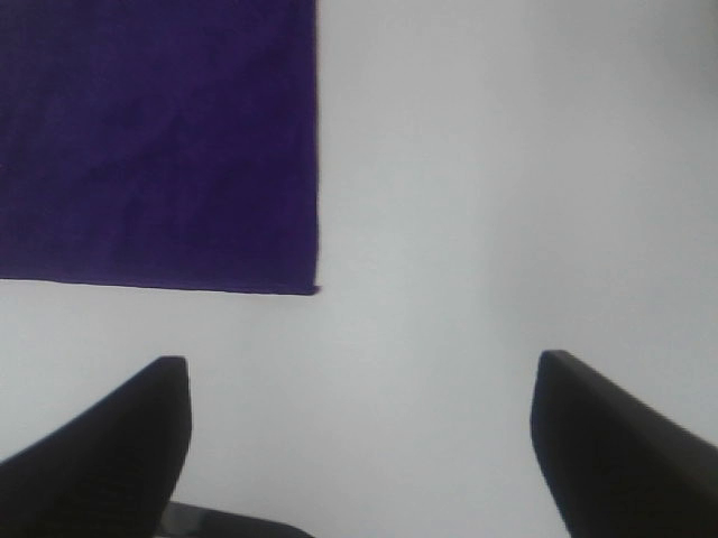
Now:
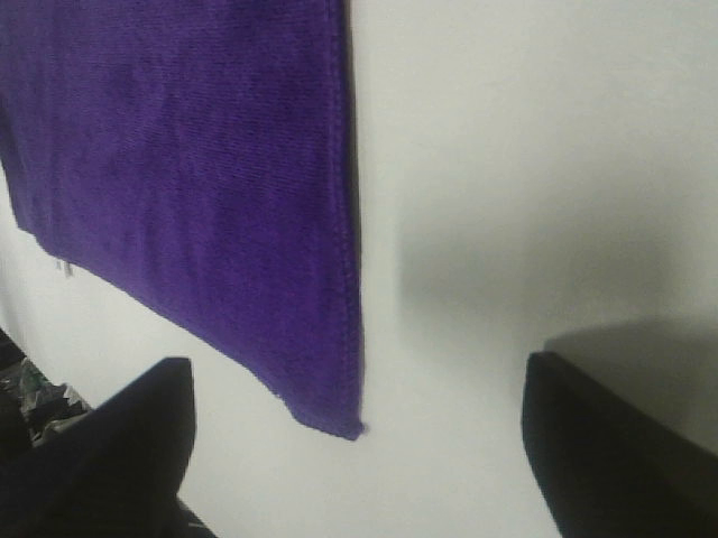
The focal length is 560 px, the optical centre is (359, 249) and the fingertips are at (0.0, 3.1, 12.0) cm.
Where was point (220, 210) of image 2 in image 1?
[214, 180]
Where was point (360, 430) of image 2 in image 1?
[316, 290]
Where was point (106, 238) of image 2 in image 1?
[59, 239]
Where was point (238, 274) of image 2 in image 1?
[222, 221]
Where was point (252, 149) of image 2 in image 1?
[248, 138]
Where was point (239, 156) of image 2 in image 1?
[236, 144]
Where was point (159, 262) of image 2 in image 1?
[134, 239]
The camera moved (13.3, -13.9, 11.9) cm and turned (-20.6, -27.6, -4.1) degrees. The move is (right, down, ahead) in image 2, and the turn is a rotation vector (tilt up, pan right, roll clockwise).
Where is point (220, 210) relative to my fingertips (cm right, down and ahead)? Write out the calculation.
In image 1: (214, 180)
Lens distortion: small
Without the rotation = (214, 180) rotated by (20.6, 27.6, 4.1) degrees = (505, -49)
Shift in x = 505 - 220 = 285 px
Pixels from centre = 505 - 359 = 146 px
Depth = (focal length * move right - pixels from centre * move ahead) / shift = (560 * 13.3 - 146 * 11.9) / 285 = (7448 - 1737.4) / 285 = 5710.6 / 285 = 20.0 cm
Right of the camera = (x - centre x) * depth / focal length = (220 - 359) * 20.0 / 560 = -5.0 cm
Down from the camera = (y - centre y) * depth / focal length = (210 - 249) * 20.0 / 560 = -1.4 cm
From the fingertips = (right, down, depth) - fingertips = (-5.0, -1.4, 20.0) - (0.0, 3.1, 12.0) = (-5.0, -4.5, 8.0) cm
Between the fingers? no
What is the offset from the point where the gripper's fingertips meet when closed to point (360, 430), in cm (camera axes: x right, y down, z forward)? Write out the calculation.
In image 1: (316, 290)
Lens distortion: small
Without the rotation = (316, 290) rotated by (20.6, 27.6, 4.1) degrees = (611, 82)
Shift in y = 82 - 430 = -348 px
Pixels from centre = 82 - 249 = -167 px
Depth = (focal length * move down - pixels from centre * move ahead) / shift = (560 * (-13.9) - (-167) * 11.9) / (-348) = (-7784 - (-1987.3)) / (-348) = -5796.7 / (-348) = 16.7 cm
Right of the camera = (x - centre x) * depth / focal length = (360 - 359) * 16.7 / 560 = 0.0 cm
Down from the camera = (y - centre y) * depth / focal length = (430 - 249) * 16.7 / 560 = 5.4 cm
From the fingertips = (right, down, depth) - fingertips = (0.0, 5.4, 16.7) - (0.0, 3.1, 12.0) = (0.0, 2.3, 4.7) cm
Between the fingers? no
